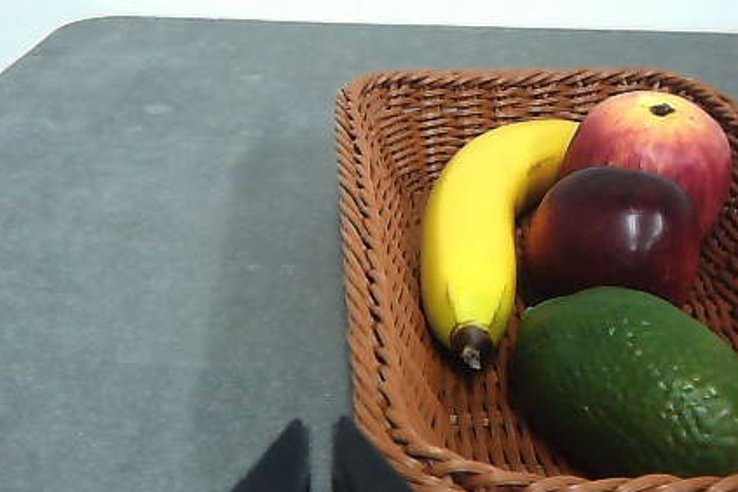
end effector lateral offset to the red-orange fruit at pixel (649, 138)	right 13.5cm
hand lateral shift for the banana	right 5.9cm
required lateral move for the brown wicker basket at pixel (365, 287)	right
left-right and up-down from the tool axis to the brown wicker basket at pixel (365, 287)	right 1.3cm / down 3.0cm
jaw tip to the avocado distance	13.9cm
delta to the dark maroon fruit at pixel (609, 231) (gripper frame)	right 10.4cm / down 2.3cm / forward 16.9cm
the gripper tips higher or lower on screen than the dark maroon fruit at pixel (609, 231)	lower
